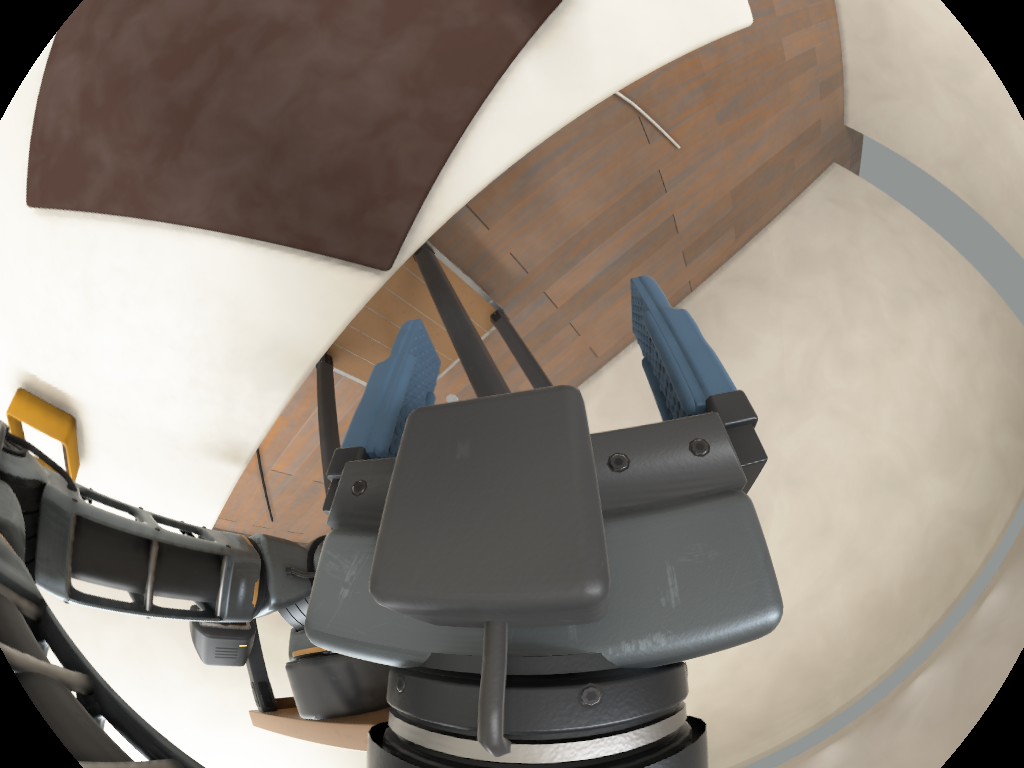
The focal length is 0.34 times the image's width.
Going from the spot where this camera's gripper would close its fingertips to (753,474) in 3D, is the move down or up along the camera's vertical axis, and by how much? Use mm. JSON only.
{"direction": "down", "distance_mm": 51}

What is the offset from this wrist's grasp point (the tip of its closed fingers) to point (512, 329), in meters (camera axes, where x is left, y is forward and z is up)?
(0.006, 1.037, 0.160)

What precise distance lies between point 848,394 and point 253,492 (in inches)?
133.08

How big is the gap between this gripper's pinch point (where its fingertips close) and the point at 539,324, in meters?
1.492

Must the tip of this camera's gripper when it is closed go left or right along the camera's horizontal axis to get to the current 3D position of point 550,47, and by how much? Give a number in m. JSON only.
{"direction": "right", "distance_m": 0.032}

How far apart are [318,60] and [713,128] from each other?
1707 millimetres

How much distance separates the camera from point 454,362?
4.511 ft

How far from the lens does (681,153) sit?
1.171m

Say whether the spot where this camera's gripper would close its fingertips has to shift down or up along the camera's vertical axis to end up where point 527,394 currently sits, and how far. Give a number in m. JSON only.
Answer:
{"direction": "down", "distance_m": 0.030}

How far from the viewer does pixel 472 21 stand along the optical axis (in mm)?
182

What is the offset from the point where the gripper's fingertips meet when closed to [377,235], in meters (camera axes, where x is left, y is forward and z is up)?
(0.143, 0.154, 0.121)

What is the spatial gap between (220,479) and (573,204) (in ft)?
4.533

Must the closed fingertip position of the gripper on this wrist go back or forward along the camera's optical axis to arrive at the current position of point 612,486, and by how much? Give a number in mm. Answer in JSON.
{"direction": "back", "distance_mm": 92}

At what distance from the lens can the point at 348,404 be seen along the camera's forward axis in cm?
147.2

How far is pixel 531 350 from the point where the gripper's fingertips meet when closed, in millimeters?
1585

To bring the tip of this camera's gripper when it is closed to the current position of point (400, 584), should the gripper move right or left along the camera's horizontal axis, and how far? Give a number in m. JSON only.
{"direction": "left", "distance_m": 0.022}

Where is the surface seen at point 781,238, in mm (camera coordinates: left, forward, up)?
(-1791, 1674, 967)

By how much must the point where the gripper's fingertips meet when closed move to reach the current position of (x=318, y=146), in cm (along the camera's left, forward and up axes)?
(17.6, 6.4, 17.9)

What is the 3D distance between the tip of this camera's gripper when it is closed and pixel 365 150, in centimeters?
24.4

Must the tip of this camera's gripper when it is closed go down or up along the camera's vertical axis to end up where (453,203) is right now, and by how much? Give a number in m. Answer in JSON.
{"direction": "up", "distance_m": 0.166}
